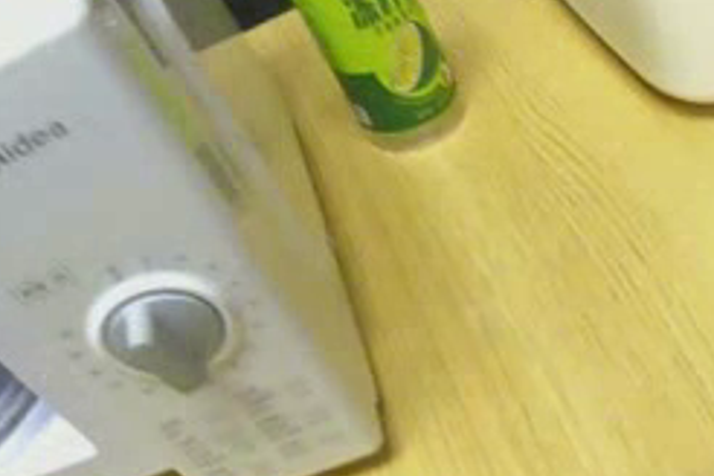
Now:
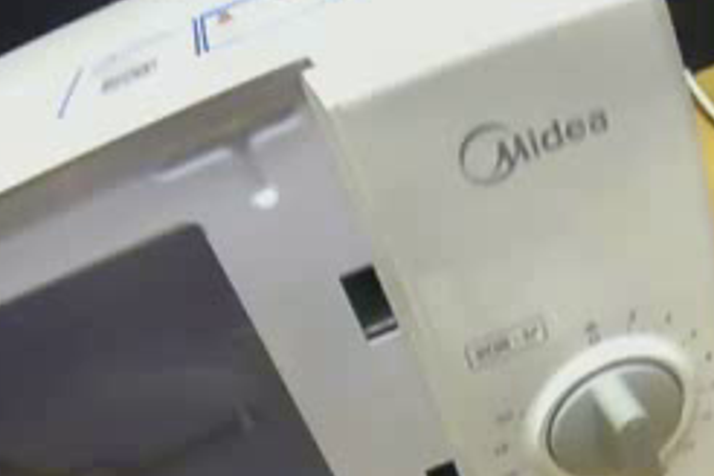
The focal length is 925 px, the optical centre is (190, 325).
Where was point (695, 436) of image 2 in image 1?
[252, 341]
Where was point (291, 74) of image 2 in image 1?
out of view
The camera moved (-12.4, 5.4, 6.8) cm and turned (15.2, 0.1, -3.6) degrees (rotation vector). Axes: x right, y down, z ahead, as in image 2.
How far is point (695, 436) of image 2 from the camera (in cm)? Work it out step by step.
Match in image 1: (252, 341)
Lens distortion: too large to triangulate
Depth ≈ 23.4 cm
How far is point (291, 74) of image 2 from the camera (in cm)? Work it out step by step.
Match in image 1: out of view, so can't triangulate
Depth ≈ 20.5 cm
